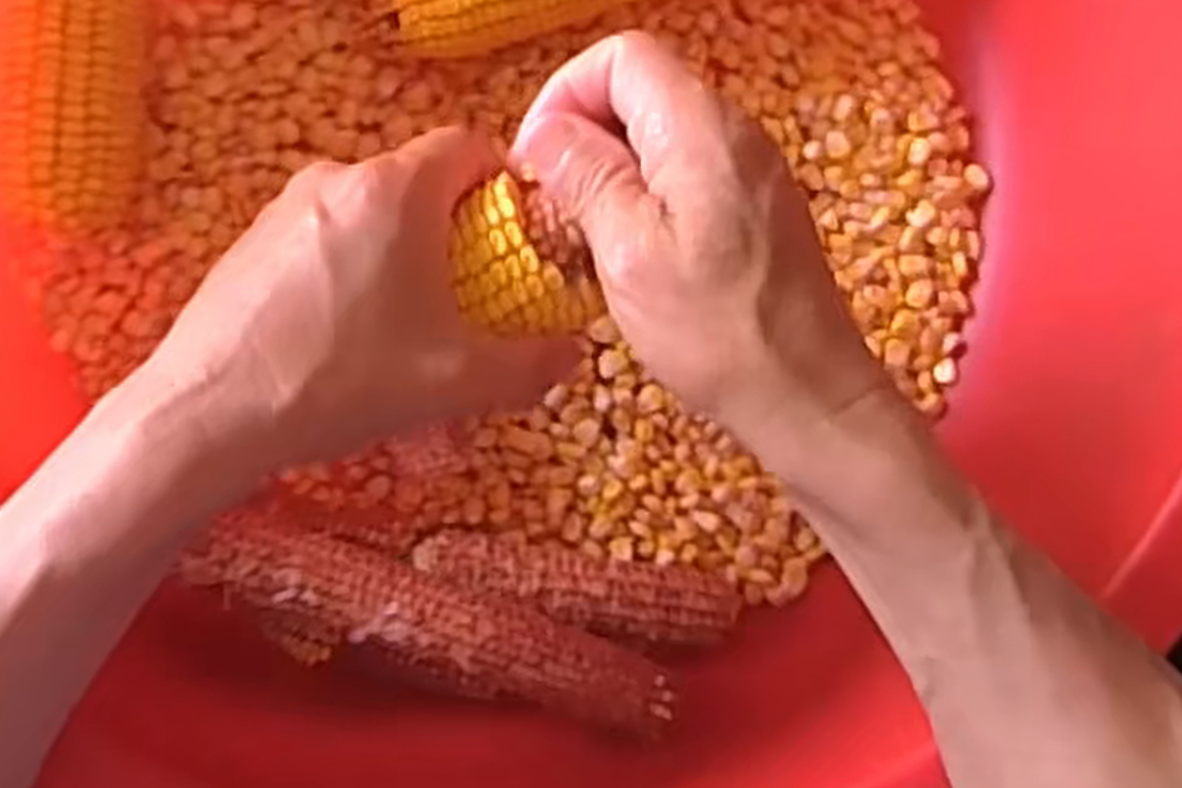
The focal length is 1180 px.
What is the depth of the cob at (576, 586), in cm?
47.3
